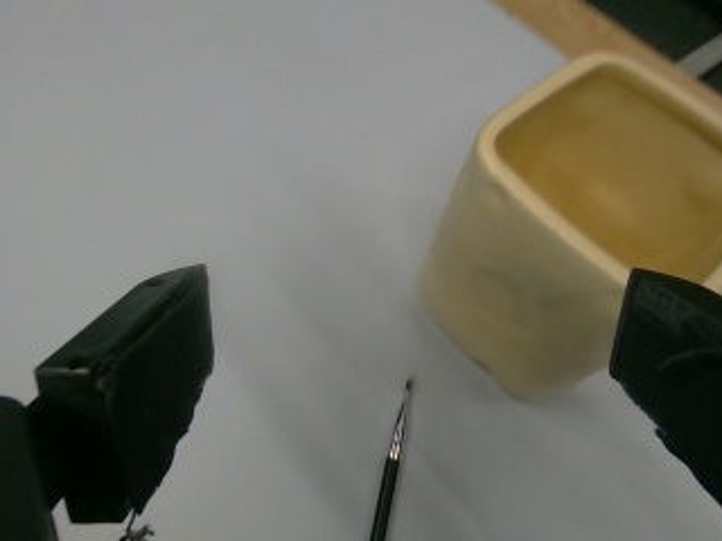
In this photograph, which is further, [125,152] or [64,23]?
[64,23]

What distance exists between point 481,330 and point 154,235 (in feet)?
0.546

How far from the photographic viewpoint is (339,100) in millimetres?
302

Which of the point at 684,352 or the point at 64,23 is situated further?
the point at 64,23

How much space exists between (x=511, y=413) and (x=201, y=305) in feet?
0.577

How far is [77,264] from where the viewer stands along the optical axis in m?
0.237

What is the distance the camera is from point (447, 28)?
1.127 ft

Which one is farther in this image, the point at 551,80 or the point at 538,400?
the point at 538,400

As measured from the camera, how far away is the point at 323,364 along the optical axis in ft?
0.741

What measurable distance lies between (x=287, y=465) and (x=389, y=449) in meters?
0.044

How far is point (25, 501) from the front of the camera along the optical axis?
0.160 feet

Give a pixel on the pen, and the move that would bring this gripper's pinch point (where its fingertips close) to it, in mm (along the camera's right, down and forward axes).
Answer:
(389, 463), offset (3, 74, 96)

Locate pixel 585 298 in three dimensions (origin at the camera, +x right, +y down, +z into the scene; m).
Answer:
(0.066, 0.008, 0.143)

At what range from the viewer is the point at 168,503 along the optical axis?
19.4 cm

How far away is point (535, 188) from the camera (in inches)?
9.14

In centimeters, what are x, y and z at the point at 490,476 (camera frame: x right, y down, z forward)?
(5.6, 8.9, 21.0)

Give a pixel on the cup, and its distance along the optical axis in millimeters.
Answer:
(596, 213), 220 millimeters

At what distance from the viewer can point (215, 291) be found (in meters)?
0.237

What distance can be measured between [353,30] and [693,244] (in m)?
0.251
